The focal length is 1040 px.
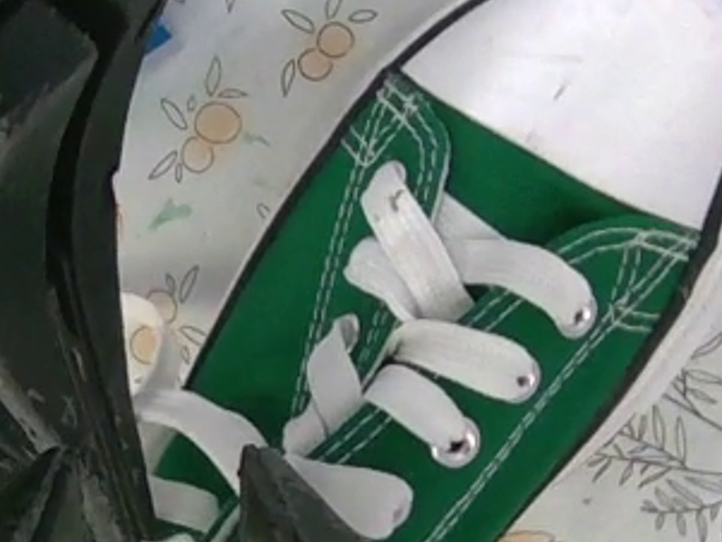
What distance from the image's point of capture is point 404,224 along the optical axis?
21.1 centimetres

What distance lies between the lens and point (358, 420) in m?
0.197

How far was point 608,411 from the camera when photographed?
0.731 ft

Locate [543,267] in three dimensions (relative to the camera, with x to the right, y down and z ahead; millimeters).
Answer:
(32, 0, 203)

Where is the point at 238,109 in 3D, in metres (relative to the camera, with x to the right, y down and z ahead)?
(-0.033, -0.043, 0.277)

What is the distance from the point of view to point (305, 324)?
22.9 centimetres

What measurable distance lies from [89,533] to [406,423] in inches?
2.42

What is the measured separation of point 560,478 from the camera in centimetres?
24.2

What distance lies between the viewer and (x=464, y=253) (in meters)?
0.211

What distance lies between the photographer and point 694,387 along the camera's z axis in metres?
0.249

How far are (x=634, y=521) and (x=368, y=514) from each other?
3.26 inches

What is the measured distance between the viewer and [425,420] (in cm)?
19.6

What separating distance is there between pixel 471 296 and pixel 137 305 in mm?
101

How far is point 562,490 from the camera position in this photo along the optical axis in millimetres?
249

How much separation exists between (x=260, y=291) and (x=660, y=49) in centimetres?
9.5

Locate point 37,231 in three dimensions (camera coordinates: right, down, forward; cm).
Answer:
(-4.4, -0.5, 13.6)

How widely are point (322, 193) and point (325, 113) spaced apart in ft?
0.136
